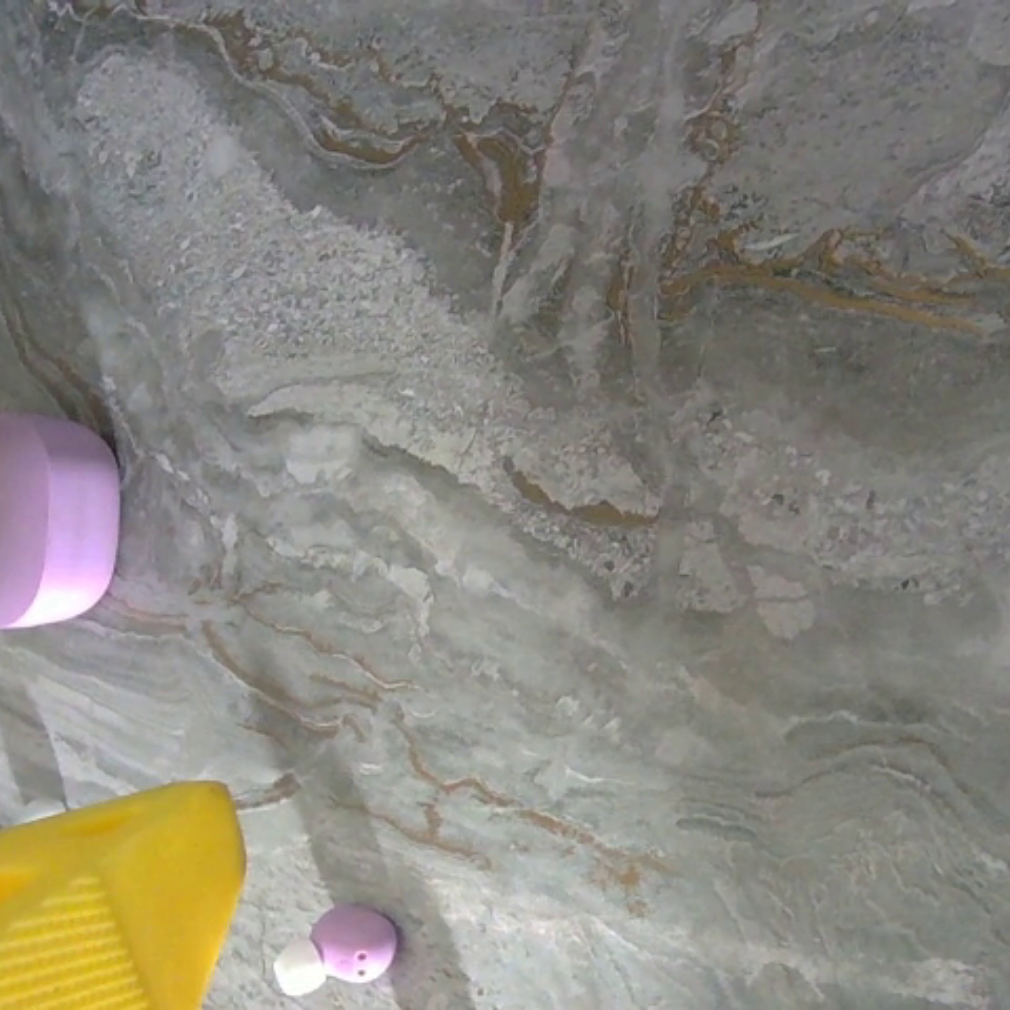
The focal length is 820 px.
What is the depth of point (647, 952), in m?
0.181
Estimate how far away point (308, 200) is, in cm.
21.8
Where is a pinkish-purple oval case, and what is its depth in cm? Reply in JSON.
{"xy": [36, 489], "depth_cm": 21.8}
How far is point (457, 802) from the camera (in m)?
0.198
